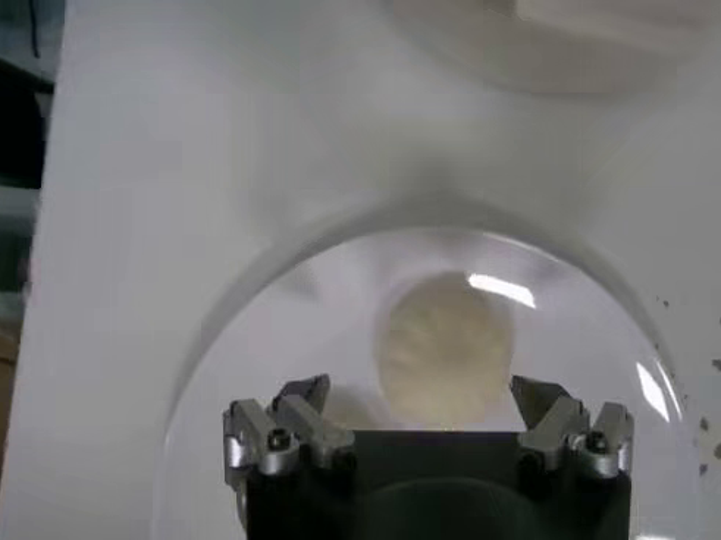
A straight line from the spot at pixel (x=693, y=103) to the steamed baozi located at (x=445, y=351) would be 24.7 centimeters long.
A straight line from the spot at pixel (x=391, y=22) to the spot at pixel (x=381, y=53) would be 2.3 centimeters long.
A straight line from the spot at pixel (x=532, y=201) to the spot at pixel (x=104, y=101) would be 27.2 centimeters long.
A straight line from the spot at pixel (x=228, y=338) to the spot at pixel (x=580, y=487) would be 19.8 centimeters long.
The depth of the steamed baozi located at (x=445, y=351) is 29.4 centimeters.
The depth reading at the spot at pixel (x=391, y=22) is 31.8 centimeters.
